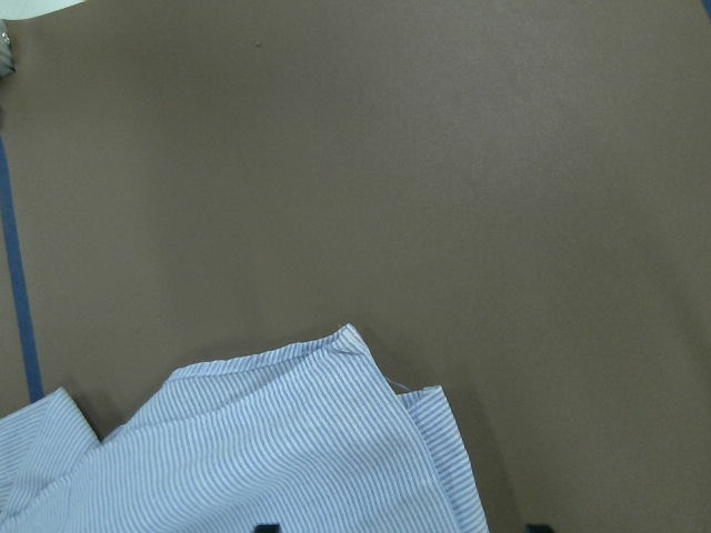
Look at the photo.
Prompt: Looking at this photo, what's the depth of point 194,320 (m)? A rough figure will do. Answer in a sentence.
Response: Point 194,320 appears at a camera distance of 0.27 metres.

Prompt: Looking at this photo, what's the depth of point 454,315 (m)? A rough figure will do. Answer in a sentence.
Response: Point 454,315 appears at a camera distance of 0.24 metres.

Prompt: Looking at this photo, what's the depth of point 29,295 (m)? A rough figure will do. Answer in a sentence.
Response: Point 29,295 appears at a camera distance of 0.30 metres.

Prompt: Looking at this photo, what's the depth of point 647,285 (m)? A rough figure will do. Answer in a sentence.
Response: Point 647,285 appears at a camera distance of 0.22 metres.

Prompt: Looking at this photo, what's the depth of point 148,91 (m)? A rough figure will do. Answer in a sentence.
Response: Point 148,91 appears at a camera distance of 0.30 metres.

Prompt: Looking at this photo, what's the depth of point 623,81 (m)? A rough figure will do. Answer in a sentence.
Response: Point 623,81 appears at a camera distance of 0.23 metres.

